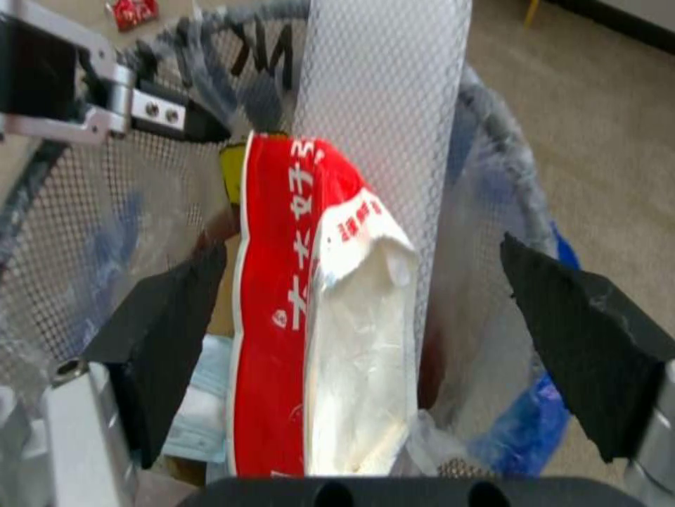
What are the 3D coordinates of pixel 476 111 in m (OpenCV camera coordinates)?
(0.065, -0.050, 0.159)

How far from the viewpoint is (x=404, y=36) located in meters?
0.167

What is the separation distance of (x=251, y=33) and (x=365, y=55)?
0.071m

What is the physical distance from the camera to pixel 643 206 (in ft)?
2.699

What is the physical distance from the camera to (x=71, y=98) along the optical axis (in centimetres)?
14.9

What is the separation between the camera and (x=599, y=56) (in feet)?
3.749

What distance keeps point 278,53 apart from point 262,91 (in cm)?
2.1

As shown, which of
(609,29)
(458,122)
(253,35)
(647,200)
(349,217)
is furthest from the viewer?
(609,29)

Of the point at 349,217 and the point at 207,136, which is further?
the point at 207,136

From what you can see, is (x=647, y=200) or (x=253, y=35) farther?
(x=647, y=200)

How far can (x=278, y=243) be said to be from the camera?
0.572 ft

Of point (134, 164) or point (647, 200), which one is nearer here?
point (134, 164)

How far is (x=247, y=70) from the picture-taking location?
8.20 inches

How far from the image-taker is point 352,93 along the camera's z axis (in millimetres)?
180

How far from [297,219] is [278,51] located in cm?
9.1

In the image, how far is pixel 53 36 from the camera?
13.7 cm

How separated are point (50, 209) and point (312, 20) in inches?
5.70

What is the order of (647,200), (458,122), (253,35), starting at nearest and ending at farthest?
(458,122) → (253,35) → (647,200)

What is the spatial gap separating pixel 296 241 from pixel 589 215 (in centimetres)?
87.0

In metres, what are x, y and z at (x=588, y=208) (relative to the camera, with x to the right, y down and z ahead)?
(0.589, -0.078, 0.799)

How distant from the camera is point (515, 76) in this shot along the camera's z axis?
1.032 metres

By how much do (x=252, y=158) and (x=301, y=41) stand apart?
6.5cm

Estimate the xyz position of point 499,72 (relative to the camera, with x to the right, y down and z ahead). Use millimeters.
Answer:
(490, -409, 1031)
